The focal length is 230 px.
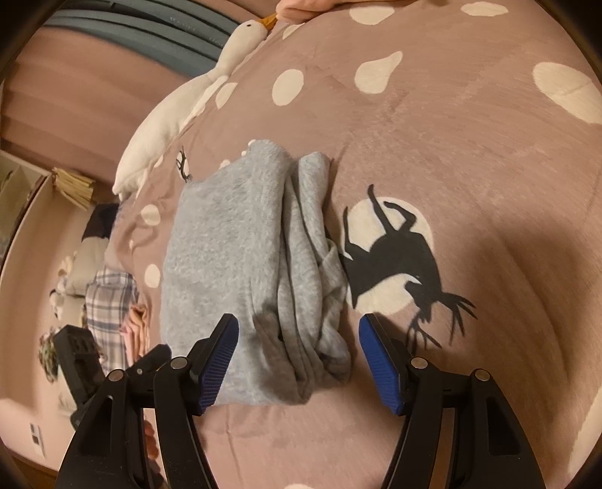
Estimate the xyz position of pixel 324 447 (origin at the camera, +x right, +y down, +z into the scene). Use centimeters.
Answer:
(1.5, 11.6, 10.6)

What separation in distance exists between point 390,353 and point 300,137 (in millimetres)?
233

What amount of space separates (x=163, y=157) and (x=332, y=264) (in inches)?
25.06

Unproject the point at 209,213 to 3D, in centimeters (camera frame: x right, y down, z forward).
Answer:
(-8.8, -4.3, 20.8)

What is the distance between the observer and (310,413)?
12.4 centimetres

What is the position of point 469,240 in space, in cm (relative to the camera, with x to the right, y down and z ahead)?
(8.1, -0.8, 9.0)

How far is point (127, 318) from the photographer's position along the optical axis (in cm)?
60.2

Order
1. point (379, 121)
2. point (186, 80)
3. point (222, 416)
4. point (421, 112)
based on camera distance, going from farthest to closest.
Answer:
point (186, 80)
point (222, 416)
point (379, 121)
point (421, 112)

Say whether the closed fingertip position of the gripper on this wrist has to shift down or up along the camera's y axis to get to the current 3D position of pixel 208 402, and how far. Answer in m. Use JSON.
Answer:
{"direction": "down", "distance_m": 0.018}

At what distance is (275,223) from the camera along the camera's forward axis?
0.144 m

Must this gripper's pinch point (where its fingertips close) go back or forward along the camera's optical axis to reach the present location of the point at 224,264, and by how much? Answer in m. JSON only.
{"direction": "forward", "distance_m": 0.047}

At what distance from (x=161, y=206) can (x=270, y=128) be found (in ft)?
1.393

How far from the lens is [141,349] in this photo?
53.6cm

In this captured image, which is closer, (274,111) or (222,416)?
(222,416)

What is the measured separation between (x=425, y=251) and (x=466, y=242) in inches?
0.89

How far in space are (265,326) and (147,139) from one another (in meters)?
0.737

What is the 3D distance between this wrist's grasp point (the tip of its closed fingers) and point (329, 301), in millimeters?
20

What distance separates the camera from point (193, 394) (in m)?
0.063

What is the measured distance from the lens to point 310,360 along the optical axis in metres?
0.116

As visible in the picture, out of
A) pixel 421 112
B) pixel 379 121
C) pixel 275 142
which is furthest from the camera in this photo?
pixel 275 142

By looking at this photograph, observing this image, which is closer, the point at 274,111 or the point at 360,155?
the point at 360,155

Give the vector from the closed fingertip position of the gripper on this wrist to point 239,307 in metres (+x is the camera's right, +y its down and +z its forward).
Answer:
(-0.041, -0.004, 0.015)

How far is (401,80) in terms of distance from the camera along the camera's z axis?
0.140 meters

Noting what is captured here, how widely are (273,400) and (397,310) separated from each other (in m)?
0.080

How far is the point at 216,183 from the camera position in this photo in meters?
0.220

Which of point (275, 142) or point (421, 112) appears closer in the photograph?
point (421, 112)

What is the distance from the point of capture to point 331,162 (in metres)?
0.176
